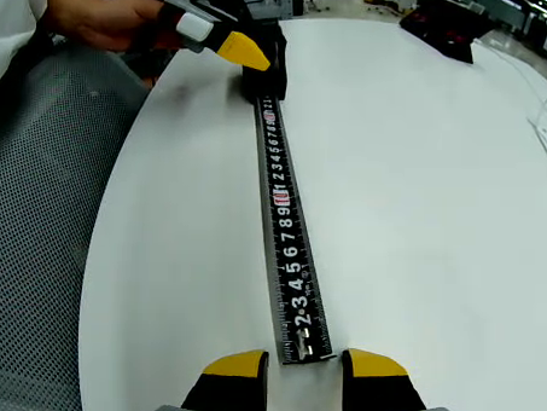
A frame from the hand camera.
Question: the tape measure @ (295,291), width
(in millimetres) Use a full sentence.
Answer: For the tape measure @ (295,291), the width is 26 millimetres.

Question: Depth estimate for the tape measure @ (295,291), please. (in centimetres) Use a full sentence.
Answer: The camera is separated from the tape measure @ (295,291) by 13.7 centimetres.

